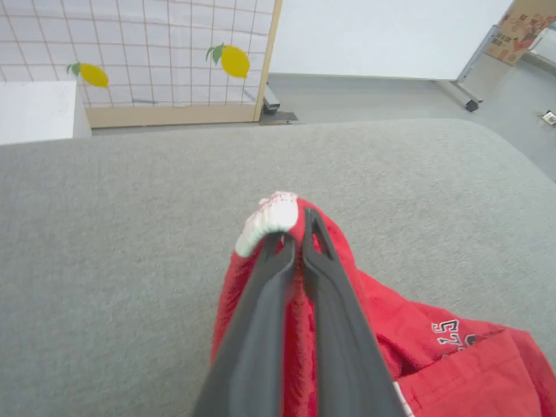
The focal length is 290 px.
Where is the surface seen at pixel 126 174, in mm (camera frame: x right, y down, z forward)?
(-138, -31, 259)

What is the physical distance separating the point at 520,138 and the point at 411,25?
0.890m

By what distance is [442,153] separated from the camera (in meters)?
0.406

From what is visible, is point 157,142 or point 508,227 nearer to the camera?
point 157,142

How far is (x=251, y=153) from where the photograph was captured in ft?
1.031

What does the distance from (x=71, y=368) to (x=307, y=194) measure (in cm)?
21.9

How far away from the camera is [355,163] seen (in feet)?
1.113

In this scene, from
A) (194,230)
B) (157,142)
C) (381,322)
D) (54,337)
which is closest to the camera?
(54,337)

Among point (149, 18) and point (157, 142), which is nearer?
point (157, 142)

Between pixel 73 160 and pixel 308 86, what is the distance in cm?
101.7

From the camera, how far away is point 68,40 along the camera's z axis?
0.575 metres

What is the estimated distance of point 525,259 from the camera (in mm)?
303

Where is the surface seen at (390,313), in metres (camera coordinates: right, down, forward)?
(0.083, 0.078, 0.211)

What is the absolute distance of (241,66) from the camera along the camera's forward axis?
2.492 feet

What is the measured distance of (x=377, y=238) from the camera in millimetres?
271

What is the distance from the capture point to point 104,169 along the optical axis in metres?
0.258

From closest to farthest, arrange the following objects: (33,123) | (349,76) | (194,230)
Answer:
(194,230), (33,123), (349,76)

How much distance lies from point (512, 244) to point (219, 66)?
2.398ft

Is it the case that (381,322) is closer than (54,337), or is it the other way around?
(54,337)

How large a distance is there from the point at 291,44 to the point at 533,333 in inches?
38.65

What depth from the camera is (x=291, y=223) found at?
0.091m

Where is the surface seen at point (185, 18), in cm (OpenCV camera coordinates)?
(-20.9, -42.9, 62.0)

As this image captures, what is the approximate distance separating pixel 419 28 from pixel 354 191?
1.121 m
